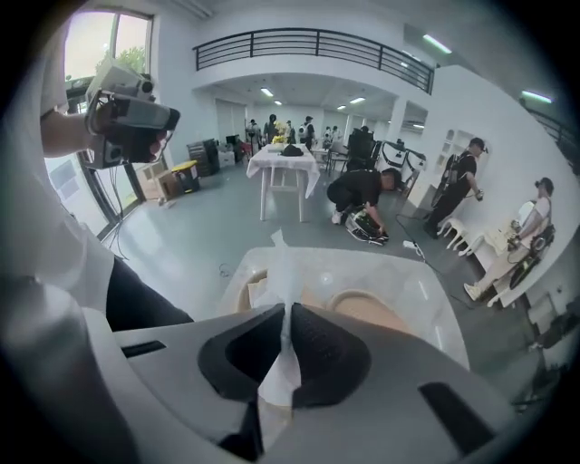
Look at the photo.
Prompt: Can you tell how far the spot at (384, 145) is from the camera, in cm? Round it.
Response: The camera is 229 centimetres from the spot at (384, 145).

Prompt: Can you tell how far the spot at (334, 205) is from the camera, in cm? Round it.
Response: I'd estimate 206 centimetres.

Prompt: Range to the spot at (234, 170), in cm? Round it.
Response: It's roughly 305 centimetres from the lens.

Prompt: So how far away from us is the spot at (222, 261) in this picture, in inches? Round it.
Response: 49 inches from the camera.

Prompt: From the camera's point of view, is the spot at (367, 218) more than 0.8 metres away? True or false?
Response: True

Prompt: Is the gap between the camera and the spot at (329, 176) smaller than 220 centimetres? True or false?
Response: False

